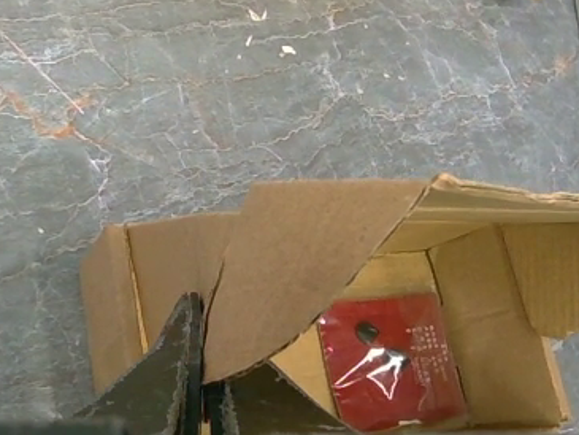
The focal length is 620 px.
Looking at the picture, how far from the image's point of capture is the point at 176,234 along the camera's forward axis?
16.4 cm

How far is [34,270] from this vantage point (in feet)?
0.737

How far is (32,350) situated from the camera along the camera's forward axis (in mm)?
214

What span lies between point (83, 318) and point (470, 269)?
0.575 ft

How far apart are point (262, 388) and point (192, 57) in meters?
0.235

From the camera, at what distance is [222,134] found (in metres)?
0.292

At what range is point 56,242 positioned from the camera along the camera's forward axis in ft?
0.764

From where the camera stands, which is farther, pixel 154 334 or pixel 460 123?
pixel 460 123

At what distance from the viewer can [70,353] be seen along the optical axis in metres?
0.221

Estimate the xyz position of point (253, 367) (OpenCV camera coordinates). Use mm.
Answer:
(-6, 23, 96)

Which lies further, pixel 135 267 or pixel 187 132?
pixel 187 132

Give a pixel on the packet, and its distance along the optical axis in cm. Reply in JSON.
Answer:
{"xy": [391, 359], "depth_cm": 28.3}

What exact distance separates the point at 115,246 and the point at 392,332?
14.6 cm

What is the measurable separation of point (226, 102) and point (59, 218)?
0.337 ft

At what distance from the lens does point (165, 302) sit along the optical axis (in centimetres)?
17.3

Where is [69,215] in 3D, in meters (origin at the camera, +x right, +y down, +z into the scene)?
(-0.088, -0.001, 0.239)

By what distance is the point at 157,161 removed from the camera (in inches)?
10.59

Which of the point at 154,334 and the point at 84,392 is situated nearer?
the point at 154,334
